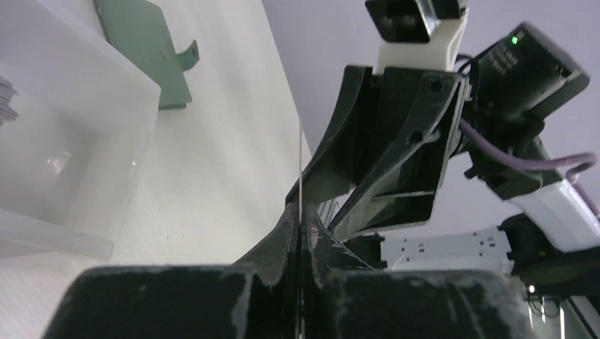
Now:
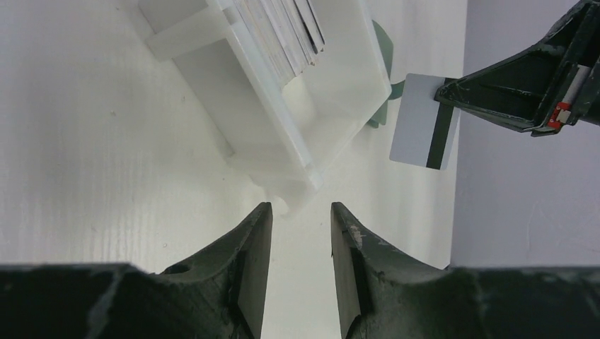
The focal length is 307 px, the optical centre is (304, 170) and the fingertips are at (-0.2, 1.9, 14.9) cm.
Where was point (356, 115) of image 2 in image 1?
[135, 122]
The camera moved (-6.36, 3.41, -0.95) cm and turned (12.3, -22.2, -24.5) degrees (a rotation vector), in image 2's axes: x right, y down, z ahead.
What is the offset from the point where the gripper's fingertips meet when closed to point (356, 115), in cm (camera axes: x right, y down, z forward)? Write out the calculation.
Same point in image 1: (135, 122)
Lens distortion: small
Corrected for the turn = (135, 122) rotated by (-12.3, 22.2, 24.5) degrees = (284, 155)
Disparity in x = 284 − 356 = -72 px
Pixels from centre = 284 − 304 = -20 px
Depth = (focal length × move right − pixels from centre × move ahead) ÷ disparity = (307 × (-6.36) − (-20) × (-0.95)) ÷ (-72) = (-1952.52 − 19) ÷ (-72) = -1971.52 ÷ (-72) = 27.4 cm
Right of the camera = (x − centre x) × depth ÷ focal length = (356 − 304) × 27.4 ÷ 307 = 4.6 cm
Down from the camera = (y − centre y) × depth ÷ focal length = (115 − 170) × 27.4 ÷ 307 = -4.9 cm
From the fingertips = (right, down, depth) − fingertips = (4.6, -4.9, 27.4) − (-0.2, 1.9, 14.9) = (4.8, -6.8, 12.5) cm
Is that point where the fingertips would close? no
